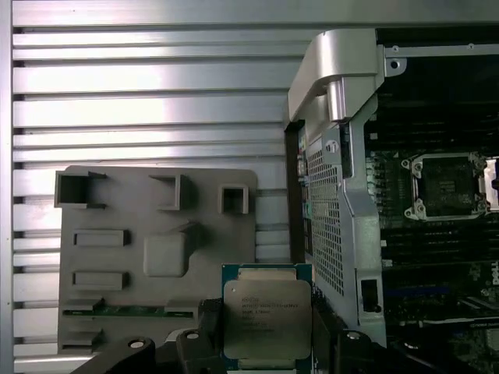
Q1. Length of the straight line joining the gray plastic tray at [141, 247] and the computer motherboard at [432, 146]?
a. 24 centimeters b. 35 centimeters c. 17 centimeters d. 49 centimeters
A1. b.

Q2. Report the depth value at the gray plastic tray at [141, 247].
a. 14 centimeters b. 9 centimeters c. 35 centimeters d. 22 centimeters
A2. c.

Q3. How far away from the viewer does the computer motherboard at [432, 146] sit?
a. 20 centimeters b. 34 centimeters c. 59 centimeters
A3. b.

